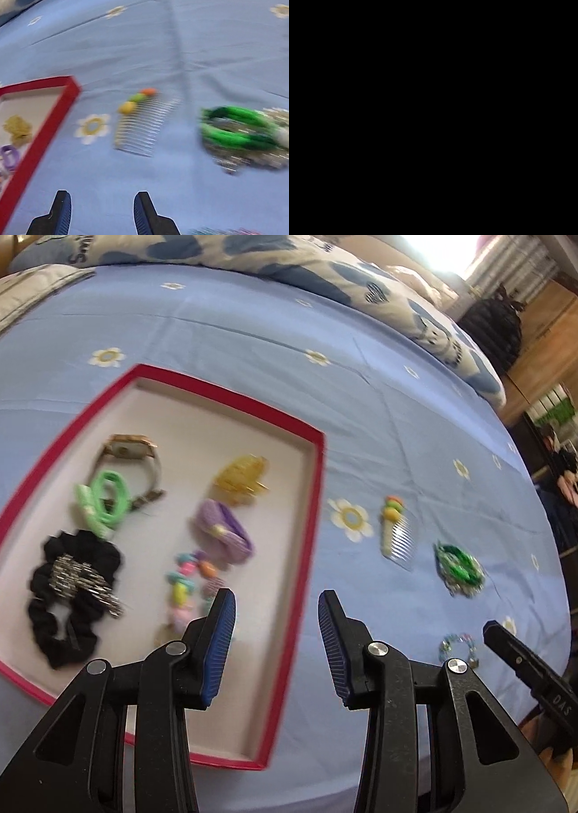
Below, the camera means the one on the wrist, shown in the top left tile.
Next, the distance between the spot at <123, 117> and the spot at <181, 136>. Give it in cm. Around 6.8 cm.
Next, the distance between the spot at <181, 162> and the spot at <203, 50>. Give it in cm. Around 16.0 cm.
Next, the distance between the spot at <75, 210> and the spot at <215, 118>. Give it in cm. Around 15.6 cm.
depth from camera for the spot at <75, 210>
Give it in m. 0.202 m.
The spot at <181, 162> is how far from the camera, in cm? 20.4 cm or so.
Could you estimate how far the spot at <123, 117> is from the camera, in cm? It's 25.3 cm away.
